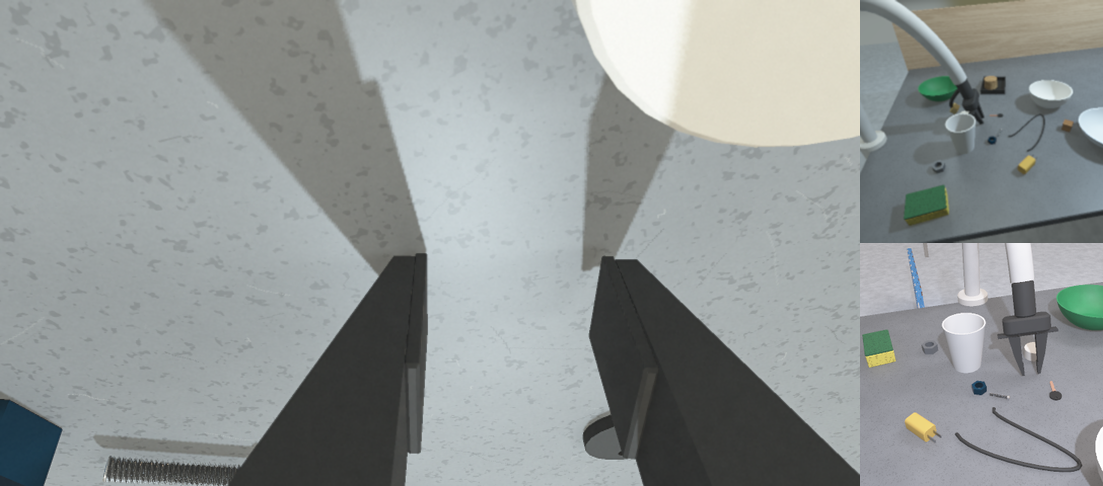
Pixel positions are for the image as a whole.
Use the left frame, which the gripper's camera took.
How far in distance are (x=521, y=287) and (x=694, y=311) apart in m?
0.035

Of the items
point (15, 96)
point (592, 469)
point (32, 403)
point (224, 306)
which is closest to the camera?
point (15, 96)

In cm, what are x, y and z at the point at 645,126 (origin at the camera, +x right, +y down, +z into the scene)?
(2.8, -1.5, 8.0)

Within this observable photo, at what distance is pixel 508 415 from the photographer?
14.3 cm

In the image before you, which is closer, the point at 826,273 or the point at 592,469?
the point at 826,273

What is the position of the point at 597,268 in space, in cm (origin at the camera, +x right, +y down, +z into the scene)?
(2.8, 0.4, 10.2)

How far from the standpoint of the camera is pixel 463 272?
0.330 feet

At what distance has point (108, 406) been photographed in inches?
4.99

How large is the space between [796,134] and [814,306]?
7.8 cm

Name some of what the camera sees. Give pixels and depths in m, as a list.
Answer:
- bolt [166,472]: 0.141 m

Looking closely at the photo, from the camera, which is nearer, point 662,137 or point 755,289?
point 662,137

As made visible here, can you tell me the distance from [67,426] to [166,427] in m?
0.020

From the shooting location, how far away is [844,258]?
0.104 meters

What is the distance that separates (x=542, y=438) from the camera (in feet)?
0.505

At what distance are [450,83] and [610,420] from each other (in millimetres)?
103

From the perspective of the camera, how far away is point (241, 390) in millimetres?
126

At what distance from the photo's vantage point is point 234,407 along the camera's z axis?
5.15 inches

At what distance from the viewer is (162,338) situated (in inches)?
4.30
